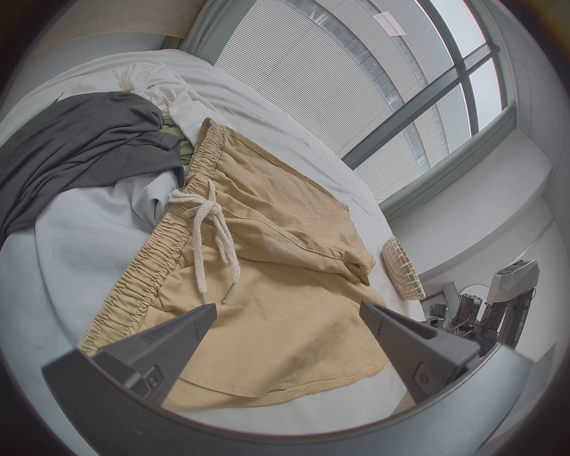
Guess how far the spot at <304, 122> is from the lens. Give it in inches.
41.4
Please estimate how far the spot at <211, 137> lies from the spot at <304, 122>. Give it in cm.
114.9
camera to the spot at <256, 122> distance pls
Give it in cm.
41.4
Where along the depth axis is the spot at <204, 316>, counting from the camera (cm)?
7.3
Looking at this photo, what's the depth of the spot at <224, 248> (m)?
0.142
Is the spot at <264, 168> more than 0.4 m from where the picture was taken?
nope
